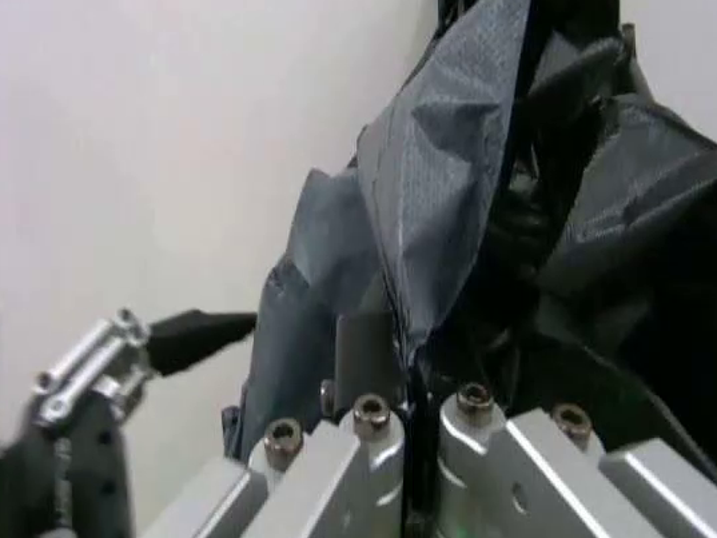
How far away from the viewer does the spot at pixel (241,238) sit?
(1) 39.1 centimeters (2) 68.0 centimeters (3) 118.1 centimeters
(1) 39.1 centimeters

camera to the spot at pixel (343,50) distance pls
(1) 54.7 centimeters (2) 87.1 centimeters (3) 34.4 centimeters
(3) 34.4 centimeters

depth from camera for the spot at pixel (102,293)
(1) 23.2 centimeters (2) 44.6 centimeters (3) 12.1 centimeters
(2) 44.6 centimeters

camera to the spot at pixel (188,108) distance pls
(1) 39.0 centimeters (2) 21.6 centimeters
(1) 39.0 centimeters

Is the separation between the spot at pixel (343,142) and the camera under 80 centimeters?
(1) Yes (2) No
(1) Yes

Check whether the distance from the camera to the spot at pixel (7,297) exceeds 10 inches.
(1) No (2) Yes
(2) Yes

